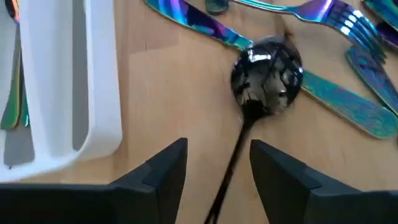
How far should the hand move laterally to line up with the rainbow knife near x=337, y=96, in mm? 79 mm right
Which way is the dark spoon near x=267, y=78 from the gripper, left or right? right
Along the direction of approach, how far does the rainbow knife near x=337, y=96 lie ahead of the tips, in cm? 3 cm
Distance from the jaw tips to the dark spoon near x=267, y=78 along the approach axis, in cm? 3 cm
